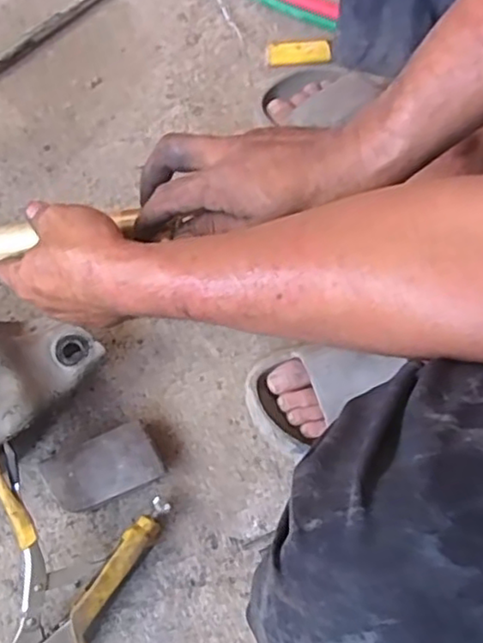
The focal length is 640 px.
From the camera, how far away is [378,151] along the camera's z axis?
0.401 m

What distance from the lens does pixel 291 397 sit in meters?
0.599

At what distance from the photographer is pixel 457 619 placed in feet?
0.618

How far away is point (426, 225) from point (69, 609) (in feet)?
1.414

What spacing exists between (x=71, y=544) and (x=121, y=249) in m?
0.312

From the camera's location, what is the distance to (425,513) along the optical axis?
0.208m

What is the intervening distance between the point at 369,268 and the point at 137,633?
1.299 feet

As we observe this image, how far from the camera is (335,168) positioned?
407mm

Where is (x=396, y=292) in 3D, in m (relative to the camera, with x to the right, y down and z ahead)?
(0.068, -0.009, 0.311)

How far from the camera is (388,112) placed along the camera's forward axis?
399 mm

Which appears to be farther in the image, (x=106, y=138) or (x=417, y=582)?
(x=106, y=138)

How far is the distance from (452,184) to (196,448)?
350 millimetres

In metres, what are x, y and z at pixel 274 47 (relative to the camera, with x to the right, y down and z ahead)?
(0.028, -0.287, 0.769)

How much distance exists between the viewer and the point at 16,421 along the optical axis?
0.513 meters

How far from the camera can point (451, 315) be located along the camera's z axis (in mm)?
298

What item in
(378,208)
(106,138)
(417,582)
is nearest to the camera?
(417,582)

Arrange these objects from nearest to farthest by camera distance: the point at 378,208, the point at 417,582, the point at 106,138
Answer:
1. the point at 417,582
2. the point at 378,208
3. the point at 106,138

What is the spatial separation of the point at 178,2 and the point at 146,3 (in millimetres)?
37

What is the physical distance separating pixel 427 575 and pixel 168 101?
644 millimetres

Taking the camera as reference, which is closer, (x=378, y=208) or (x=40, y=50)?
(x=378, y=208)

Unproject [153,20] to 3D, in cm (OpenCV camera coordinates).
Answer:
(-10.6, -32.9, 78.2)

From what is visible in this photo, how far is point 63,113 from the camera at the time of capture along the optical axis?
0.725 m
